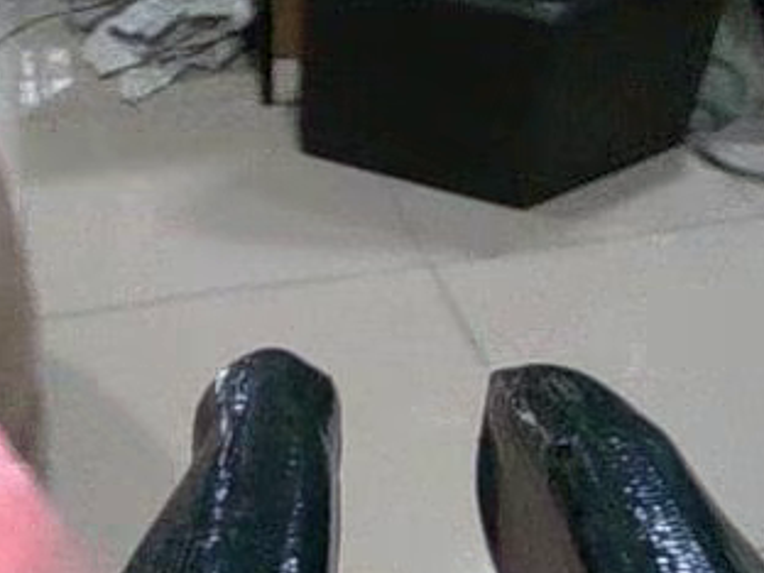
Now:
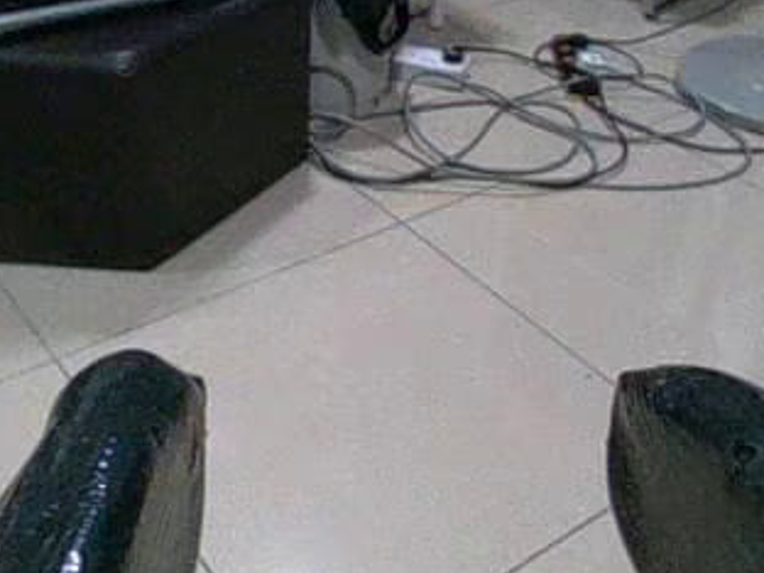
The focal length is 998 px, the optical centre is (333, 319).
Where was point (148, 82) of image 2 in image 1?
[567, 36]
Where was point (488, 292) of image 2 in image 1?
out of view
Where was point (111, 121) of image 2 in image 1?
[526, 65]
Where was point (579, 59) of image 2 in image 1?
out of view
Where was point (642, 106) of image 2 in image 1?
out of view
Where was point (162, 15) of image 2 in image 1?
out of view
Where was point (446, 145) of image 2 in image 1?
out of view
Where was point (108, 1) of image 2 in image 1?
out of view
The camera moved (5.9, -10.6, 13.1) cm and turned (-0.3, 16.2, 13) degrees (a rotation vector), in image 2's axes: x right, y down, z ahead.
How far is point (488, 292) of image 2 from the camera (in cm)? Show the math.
In image 1: out of view, so can't triangulate
Depth by eye ~ 122.2 cm
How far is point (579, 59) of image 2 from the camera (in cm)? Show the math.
In image 1: out of view, so can't triangulate
Depth by eye ~ 168.8 cm
